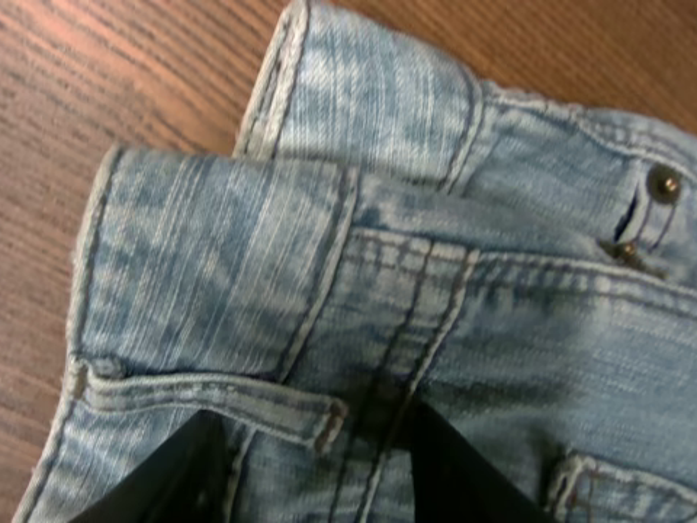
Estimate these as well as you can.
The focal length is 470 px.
The jeans located at column 466, row 320 and the point at column 334, row 362 are 29mm apart.
The estimated distance from the point at column 510, row 51 to the point at column 39, row 175 is 108mm.
distance from the point at column 244, row 154 to the point at column 119, row 403 is roughly 55mm
